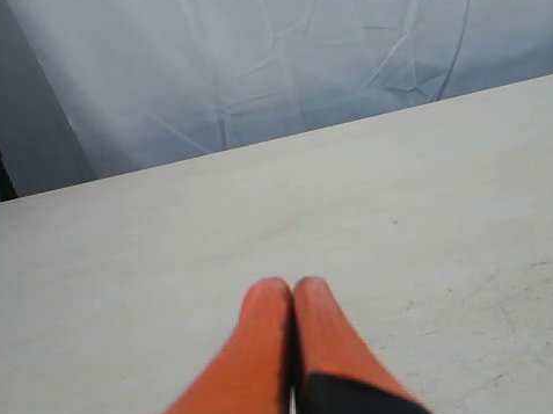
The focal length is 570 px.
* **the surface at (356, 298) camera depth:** 42 cm.
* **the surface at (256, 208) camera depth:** 56 cm.
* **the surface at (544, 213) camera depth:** 45 cm.
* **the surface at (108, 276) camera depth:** 53 cm.
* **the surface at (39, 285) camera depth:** 54 cm.
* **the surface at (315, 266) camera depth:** 46 cm.
